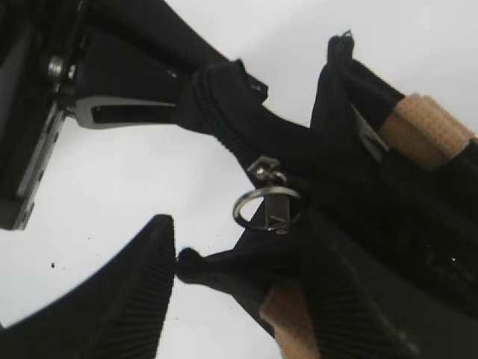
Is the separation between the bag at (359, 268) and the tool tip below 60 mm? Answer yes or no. yes
